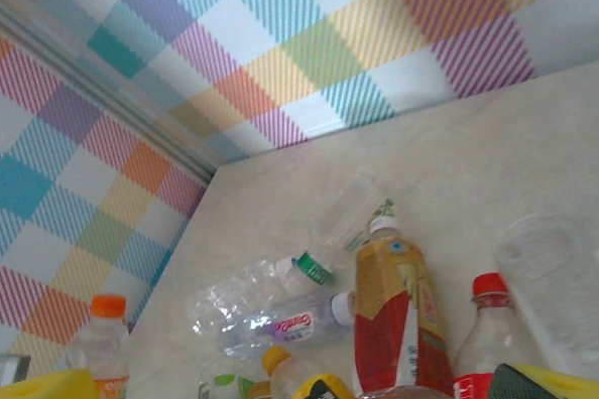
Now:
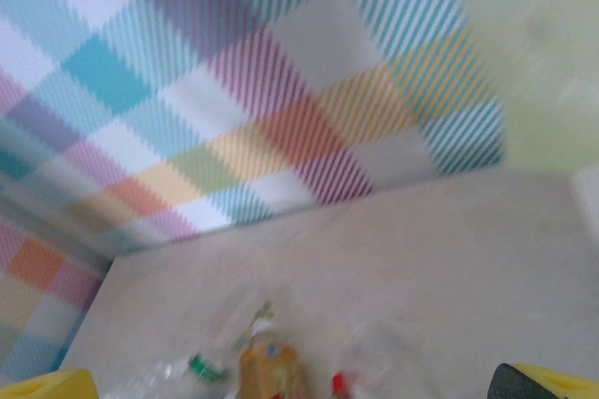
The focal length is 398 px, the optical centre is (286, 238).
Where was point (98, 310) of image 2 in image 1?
[202, 215]
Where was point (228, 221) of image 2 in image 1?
[341, 122]
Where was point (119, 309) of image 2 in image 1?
[222, 214]
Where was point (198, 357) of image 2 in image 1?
[305, 256]
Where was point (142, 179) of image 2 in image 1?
[253, 71]
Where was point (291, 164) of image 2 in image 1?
[430, 41]
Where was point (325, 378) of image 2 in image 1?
[455, 285]
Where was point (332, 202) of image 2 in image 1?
[473, 93]
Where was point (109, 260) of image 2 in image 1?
[213, 169]
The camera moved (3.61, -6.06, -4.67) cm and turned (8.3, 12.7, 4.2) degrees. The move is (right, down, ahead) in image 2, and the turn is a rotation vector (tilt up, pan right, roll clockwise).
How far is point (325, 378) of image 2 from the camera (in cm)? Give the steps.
Match in image 1: (455, 285)
Lens distortion: small
Without the rotation = (455, 285) rotated by (-8.3, -12.7, -4.2) degrees = (366, 331)
Shift in y = 331 - 378 = -47 px
Pixels from centre = 331 - 238 = 93 px
Depth = (focal length · move down - pixels from centre · move ahead) / shift = (398 · (-6.06) - 93 · (-4.67)) / (-47) = (-2411.88 - (-434.31)) / (-47) = -1977.57 / (-47) = 42.1 cm
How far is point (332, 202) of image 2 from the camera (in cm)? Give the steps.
Match in image 1: (473, 93)
Lens distortion: small
Without the rotation = (473, 93) rotated by (-8.3, -12.7, -4.2) degrees = (361, 154)
Shift in y = 154 - 202 = -48 px
Pixels from centre = 154 - 238 = -84 px
Depth = (focal length · move down - pixels from centre · move ahead) / shift = (398 · (-6.06) - (-84) · (-4.67)) / (-48) = (-2411.88 - 392.28) / (-48) = -2804.16 / (-48) = 58.4 cm
